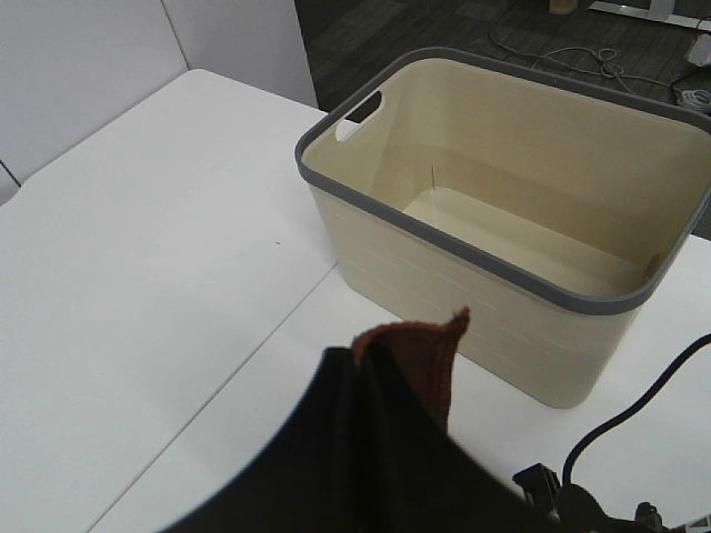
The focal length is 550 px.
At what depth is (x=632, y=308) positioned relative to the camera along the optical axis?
416 millimetres

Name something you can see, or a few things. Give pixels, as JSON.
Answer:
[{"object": "black cable", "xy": [629, 414]}, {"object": "towel", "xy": [428, 355]}]

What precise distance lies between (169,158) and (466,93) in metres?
0.532

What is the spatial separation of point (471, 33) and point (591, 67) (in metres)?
0.548

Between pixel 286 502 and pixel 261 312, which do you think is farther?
pixel 261 312

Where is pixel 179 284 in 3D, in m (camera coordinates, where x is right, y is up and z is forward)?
(-0.237, -0.058, 0.748)

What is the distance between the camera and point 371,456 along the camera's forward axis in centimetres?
8.7

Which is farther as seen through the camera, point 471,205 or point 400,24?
point 400,24

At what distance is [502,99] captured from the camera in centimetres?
63.0

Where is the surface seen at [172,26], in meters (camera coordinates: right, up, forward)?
(-0.349, 0.418, 1.067)

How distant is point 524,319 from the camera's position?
18.27 inches

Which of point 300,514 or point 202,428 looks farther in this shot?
point 202,428

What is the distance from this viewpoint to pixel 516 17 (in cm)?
242.3

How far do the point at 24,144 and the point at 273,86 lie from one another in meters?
0.623

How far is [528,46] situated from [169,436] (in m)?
2.151

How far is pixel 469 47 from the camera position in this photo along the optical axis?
2.328m

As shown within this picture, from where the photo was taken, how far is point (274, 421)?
1.962ft

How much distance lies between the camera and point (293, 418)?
8.8 cm
